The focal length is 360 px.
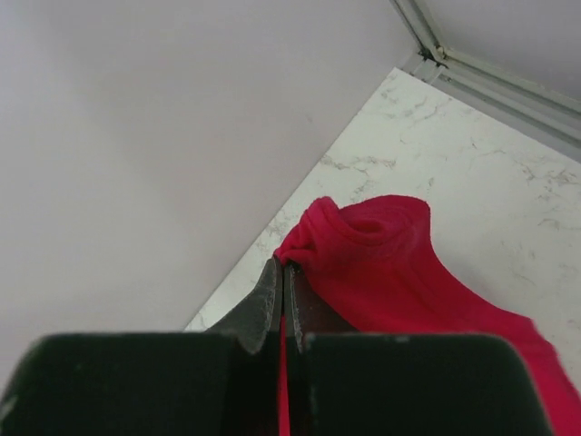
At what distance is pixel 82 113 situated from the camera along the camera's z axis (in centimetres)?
42.3

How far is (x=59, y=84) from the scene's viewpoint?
0.39 metres

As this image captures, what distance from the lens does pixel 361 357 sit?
3.3 centimetres

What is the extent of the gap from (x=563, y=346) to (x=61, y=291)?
685mm

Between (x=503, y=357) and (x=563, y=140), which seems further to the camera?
(x=563, y=140)

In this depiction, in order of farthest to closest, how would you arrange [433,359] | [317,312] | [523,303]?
[523,303] > [317,312] > [433,359]

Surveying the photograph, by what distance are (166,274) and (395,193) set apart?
0.43 m

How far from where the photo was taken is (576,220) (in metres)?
0.38

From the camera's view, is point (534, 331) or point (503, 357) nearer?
point (503, 357)

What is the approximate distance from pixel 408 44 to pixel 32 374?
2.192 ft

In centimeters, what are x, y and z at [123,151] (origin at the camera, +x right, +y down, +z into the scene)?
(-22.3, -9.1, 47.5)

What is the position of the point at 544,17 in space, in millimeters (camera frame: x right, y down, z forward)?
(261, -206, 360)

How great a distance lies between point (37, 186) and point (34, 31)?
7.40 inches

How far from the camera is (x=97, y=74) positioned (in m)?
0.41

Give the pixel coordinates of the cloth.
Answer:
[381, 245]

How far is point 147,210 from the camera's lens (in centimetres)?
55.1

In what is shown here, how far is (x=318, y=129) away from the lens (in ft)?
2.00

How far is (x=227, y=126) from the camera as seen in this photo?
526 millimetres
